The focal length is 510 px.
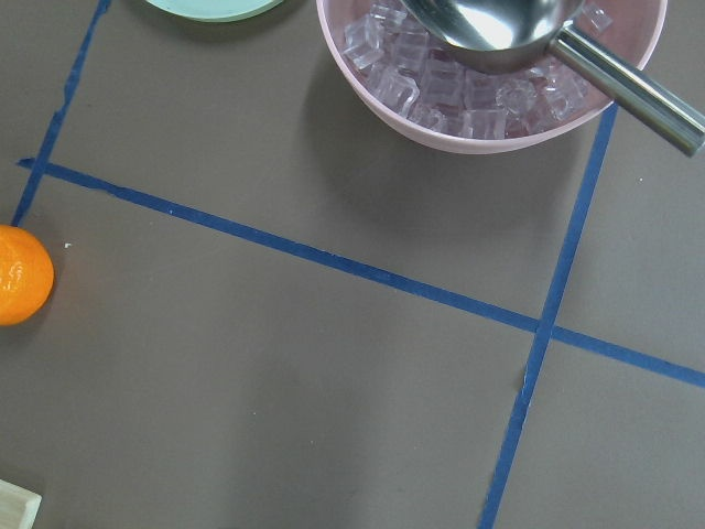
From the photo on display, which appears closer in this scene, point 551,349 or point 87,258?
point 551,349

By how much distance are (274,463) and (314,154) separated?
0.226 meters

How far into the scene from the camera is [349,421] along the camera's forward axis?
0.361 meters

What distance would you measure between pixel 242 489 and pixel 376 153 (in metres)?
0.261

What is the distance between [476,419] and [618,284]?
0.453 ft

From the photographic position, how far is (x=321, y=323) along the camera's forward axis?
0.369m

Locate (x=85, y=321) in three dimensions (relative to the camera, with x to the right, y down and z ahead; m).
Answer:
(-0.201, 0.044, 0.381)

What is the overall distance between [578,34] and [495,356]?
209mm

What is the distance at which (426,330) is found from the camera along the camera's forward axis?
0.364 metres

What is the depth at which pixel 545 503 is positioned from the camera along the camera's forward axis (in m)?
0.348

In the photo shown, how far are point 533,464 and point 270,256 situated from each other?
23.6 centimetres

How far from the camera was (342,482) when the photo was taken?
1.173 feet

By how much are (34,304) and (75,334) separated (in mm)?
35

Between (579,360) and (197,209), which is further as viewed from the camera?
(197,209)

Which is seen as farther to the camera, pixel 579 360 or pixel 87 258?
pixel 87 258

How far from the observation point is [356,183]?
37.9 cm

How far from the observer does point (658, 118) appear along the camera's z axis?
0.858ft

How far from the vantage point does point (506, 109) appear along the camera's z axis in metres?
0.323

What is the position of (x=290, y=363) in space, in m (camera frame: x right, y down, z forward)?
(-0.046, 0.072, 0.368)

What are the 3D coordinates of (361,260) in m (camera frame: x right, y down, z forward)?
(0.006, -0.002, 0.372)

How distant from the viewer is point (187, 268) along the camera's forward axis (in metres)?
0.380
